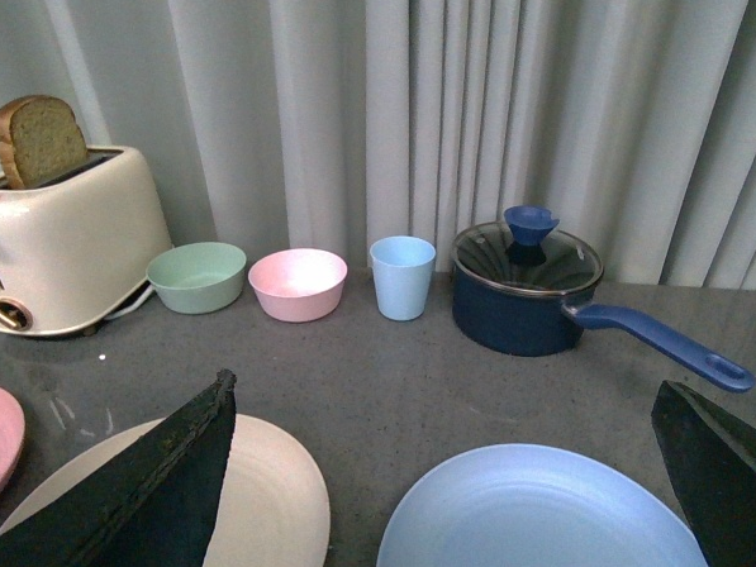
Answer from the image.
[request] One statement says the long handle located at (x=693, y=355) is right of the image centre; another says it is left. Which should be rejected, the first or the second?
[reply] The second
[request] For someone behind the camera facing the same way, is the long handle located at (x=693, y=355) on their left-hand side?
[reply] No
[request] Suppose a camera move to centre the light blue plate located at (x=504, y=510) is too small. Which side of centre will the light blue plate located at (x=504, y=510) still be on, right or left?
[reply] Right
